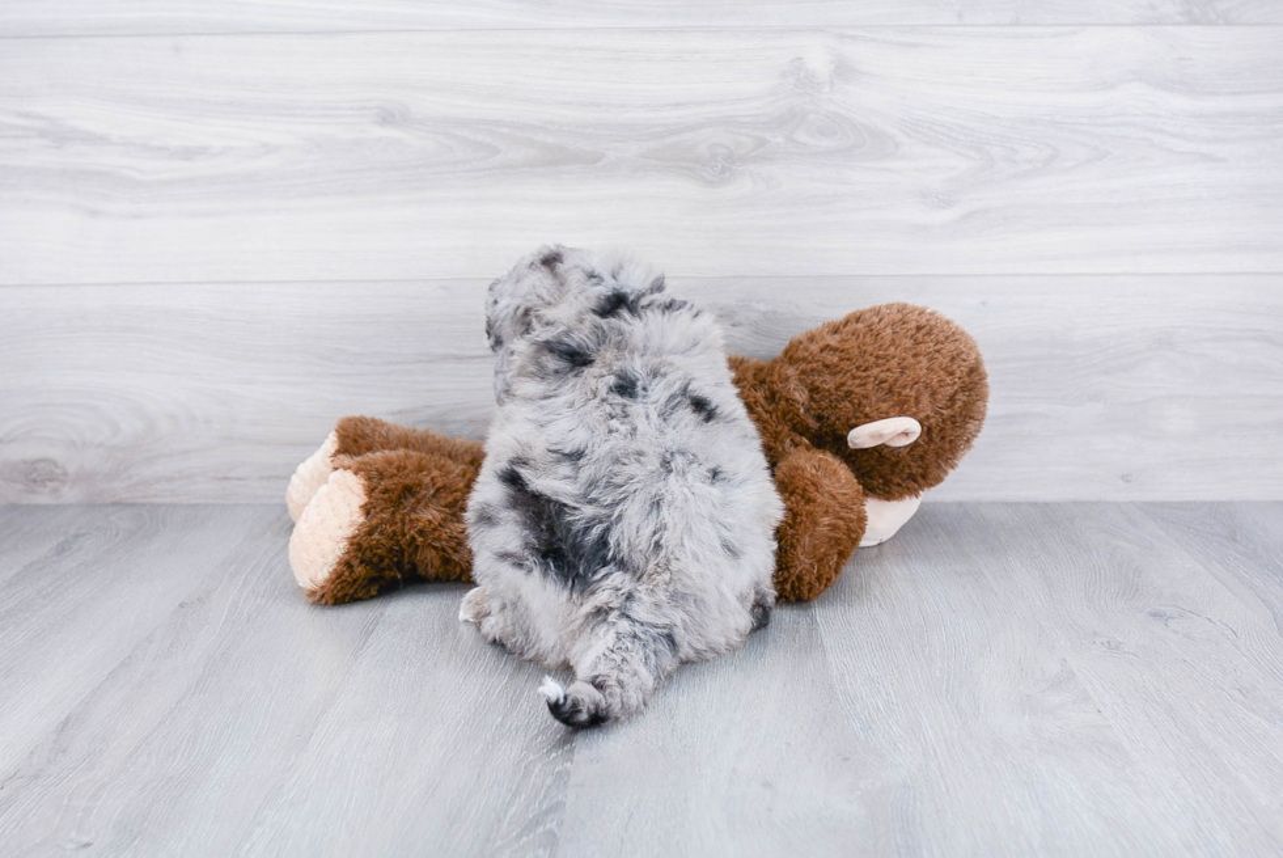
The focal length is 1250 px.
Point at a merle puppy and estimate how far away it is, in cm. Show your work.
Pixel: (613, 484)
Endpoints: (593, 256), (636, 711)
Size in the image = sqrt((636 - 593)**2 + (711 - 256)**2) = 457 px
Real size ~ 24.0 cm
Depth = focal length * real size / size in the image = 1250 * 24.0 / 457 = 65.6 cm
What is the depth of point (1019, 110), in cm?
79.7
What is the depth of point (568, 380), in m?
0.668
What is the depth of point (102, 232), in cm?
83.3
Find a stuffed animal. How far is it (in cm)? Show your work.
Pixel: (800, 409)
Endpoints: (292, 535), (983, 404)
Size in the image = sqrt((983 - 292)**2 + (535 - 404)**2) = 703 px
Real size ~ 41.7 cm
Depth = focal length * real size / size in the image = 1250 * 41.7 / 703 = 74.1 cm
